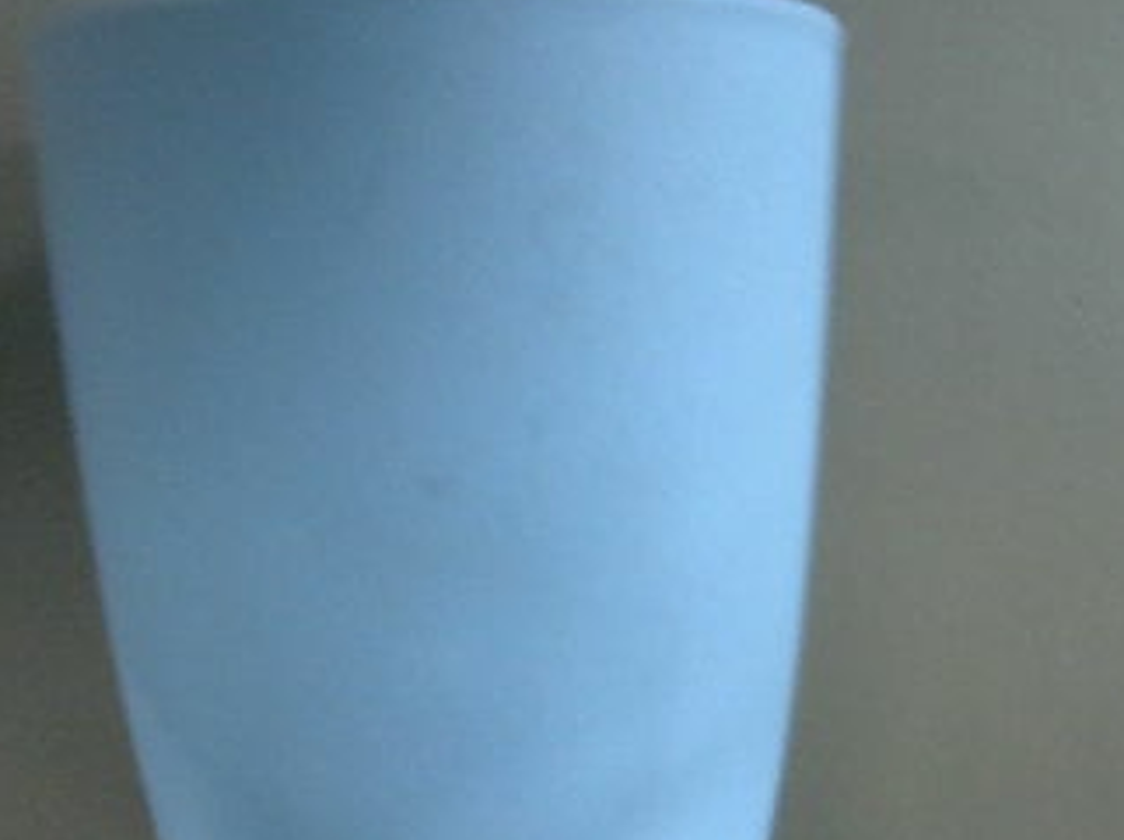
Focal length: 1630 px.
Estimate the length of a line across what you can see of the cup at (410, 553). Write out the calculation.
True size ≈ 7.1 cm
Endpoints: (96, 553), (803, 553)
Size in pixels = 803 − 96 = 707 px
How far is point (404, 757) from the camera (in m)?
0.15
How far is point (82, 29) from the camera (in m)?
0.15
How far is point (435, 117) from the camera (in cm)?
13.7
